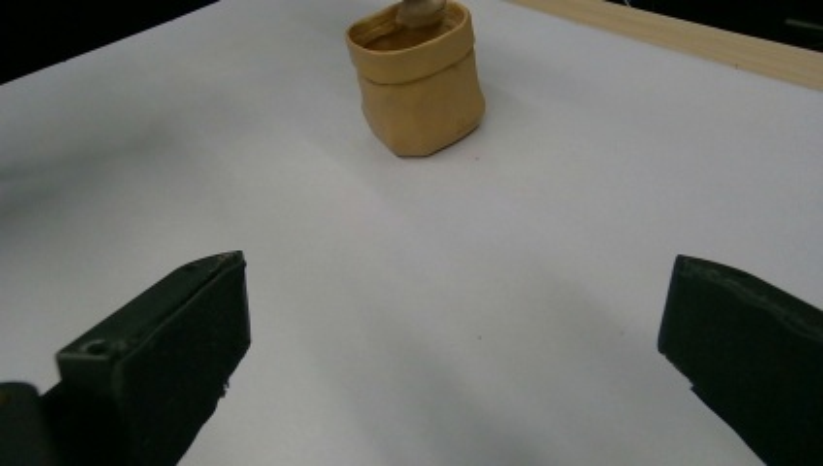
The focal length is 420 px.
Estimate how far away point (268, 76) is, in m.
0.40
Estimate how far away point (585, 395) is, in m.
0.18
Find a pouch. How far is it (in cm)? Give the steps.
Position in the image: (422, 82)
Opposite edges: (362, 91), (475, 63)
Size in pixels = sqrt((475 - 362)^2 + (91 - 63)^2) = 116 px
Physical size: about 7.3 cm
Distance from the camera = focal length * physical size / size in pixels = 420 * 7.3 / 116 = 26.4 cm
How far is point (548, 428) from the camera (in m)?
0.17
